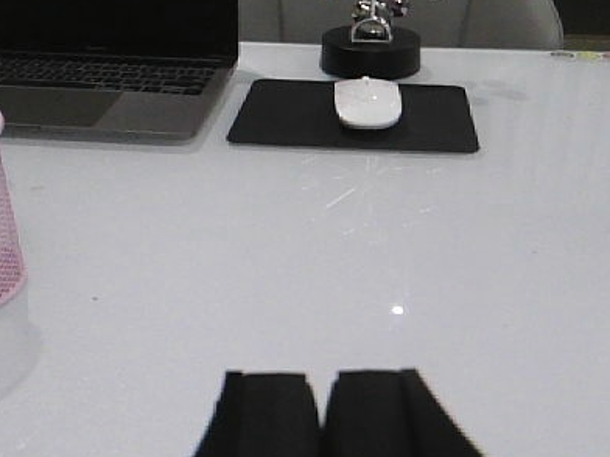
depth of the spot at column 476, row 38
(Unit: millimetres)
972mm

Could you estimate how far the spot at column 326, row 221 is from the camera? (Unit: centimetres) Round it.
52cm

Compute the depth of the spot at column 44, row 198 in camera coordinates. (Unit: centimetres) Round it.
54cm

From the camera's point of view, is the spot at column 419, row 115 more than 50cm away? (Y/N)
Y

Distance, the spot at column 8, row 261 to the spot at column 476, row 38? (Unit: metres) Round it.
0.71m

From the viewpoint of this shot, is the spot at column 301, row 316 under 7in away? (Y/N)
N

